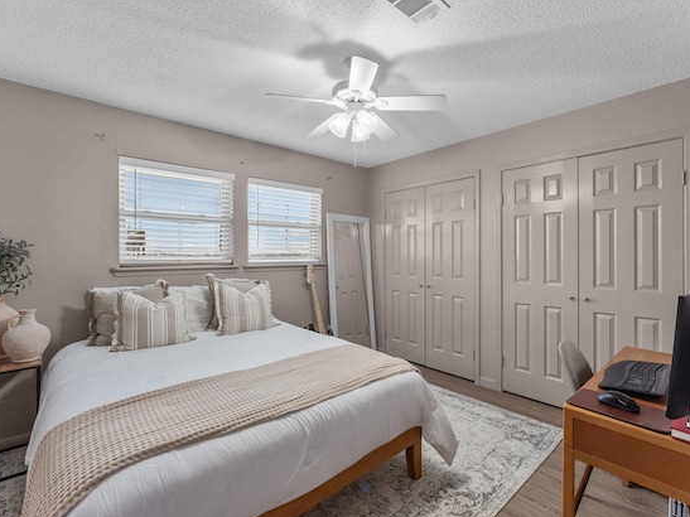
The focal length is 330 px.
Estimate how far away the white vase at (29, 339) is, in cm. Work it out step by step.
Opposite edges: (26, 309), (26, 362)
True span ≈ 33.3 cm
Apparent span = 362 − 309 = 53 px
Depth = focal length × true span / apparent span = 330 × 33.3 / 53 = 207.3 cm
